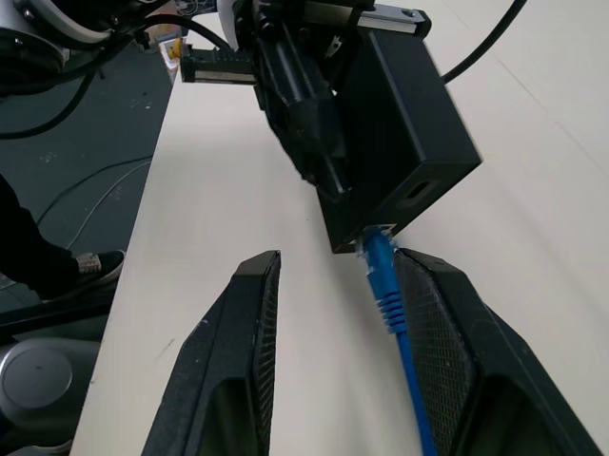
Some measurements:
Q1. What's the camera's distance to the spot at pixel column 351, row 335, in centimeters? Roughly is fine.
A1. ~23 centimeters

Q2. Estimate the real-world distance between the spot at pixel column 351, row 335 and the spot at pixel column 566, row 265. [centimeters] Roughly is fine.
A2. ~16 centimeters

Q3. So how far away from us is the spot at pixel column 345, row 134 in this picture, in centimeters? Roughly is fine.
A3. ~13 centimeters

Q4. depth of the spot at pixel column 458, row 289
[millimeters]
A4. ~72 millimeters

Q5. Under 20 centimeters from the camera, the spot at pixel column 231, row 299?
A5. yes

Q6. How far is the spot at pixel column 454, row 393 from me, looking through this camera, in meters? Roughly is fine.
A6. ~0.06 meters

